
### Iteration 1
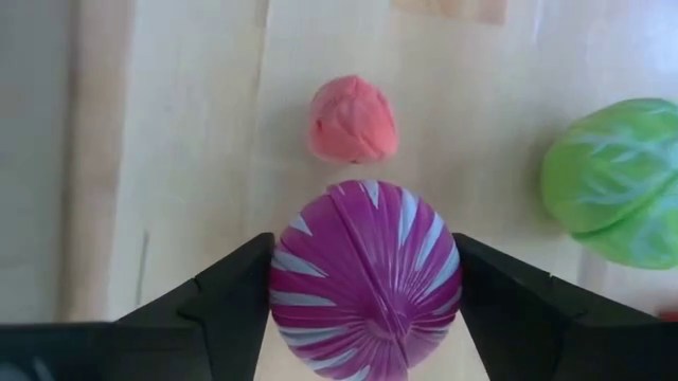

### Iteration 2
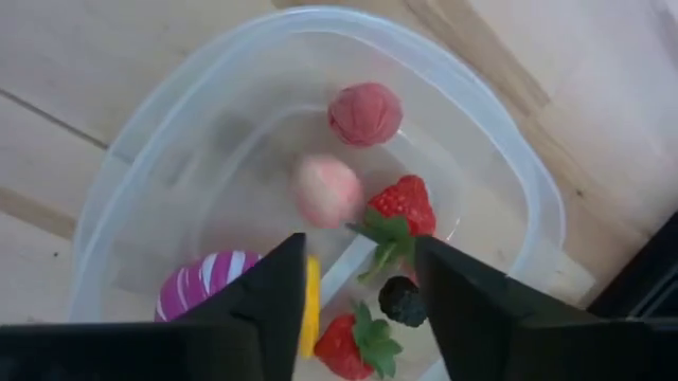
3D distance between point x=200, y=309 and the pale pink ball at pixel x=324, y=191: 88 mm
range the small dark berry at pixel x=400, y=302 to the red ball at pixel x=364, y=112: 102 mm
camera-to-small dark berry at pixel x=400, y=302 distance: 182 mm
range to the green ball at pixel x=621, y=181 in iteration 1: 94 mm
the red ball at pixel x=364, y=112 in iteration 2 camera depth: 140 mm
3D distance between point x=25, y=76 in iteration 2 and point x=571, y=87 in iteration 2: 256 mm
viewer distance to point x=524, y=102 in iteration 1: 131 mm
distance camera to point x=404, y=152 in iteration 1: 130 mm
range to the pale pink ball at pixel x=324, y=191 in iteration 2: 144 mm
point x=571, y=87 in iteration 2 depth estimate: 191 mm
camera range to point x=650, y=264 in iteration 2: 245 mm
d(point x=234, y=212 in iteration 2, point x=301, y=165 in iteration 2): 41 mm
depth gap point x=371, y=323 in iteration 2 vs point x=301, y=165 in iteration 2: 35 mm
